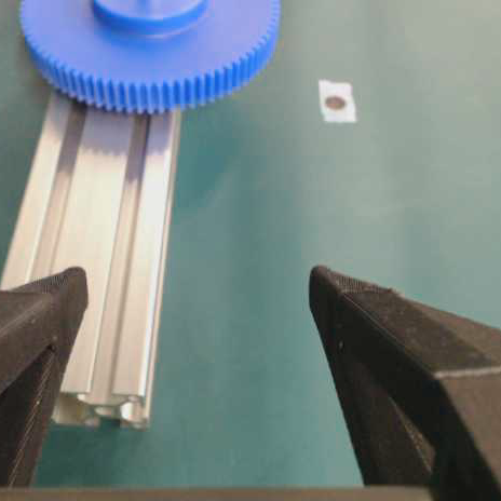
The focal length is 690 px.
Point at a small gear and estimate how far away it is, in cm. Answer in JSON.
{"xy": [151, 44], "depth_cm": 30.5}
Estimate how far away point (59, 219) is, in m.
0.29
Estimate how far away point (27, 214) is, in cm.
28.4
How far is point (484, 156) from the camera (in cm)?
34.5
